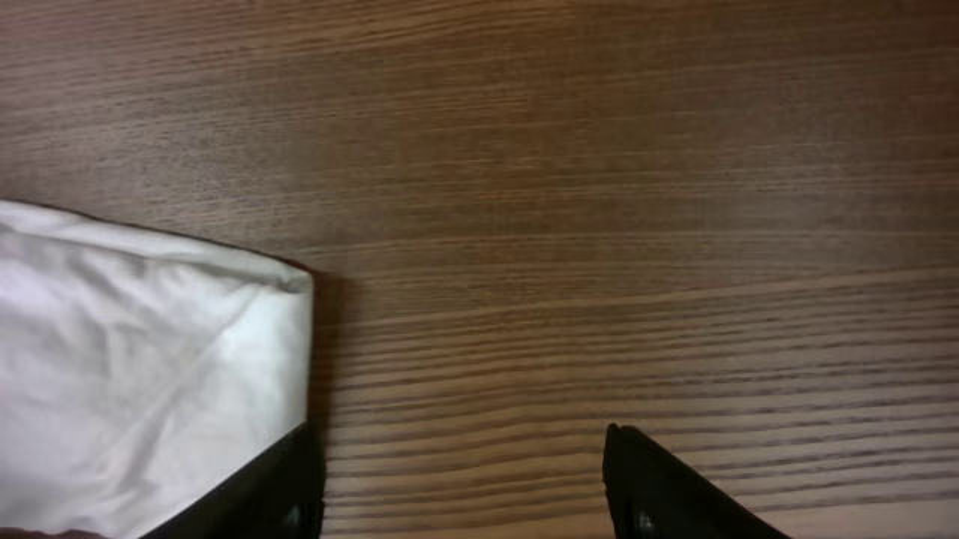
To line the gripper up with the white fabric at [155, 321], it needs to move 15 centimetres to the left.
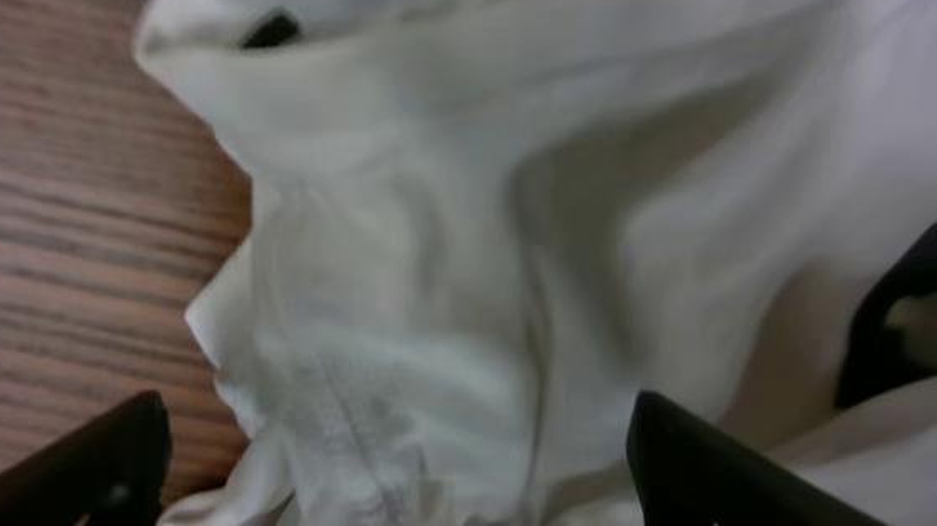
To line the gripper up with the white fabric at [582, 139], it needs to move 3 centimetres to the right.
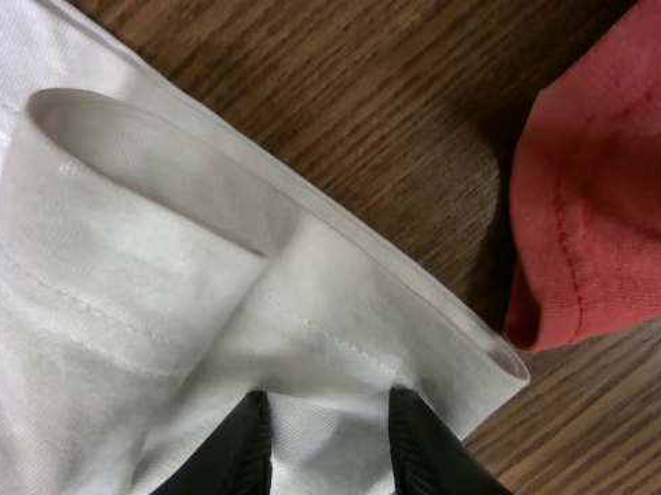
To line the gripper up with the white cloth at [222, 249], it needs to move 2 centimetres to the left.
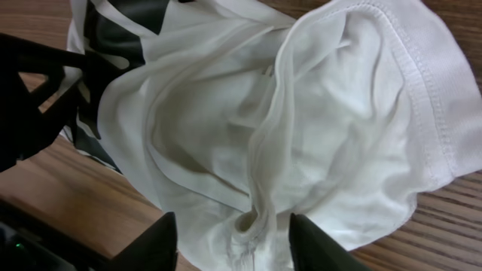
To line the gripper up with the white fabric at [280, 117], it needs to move 2 centimetres to the right.
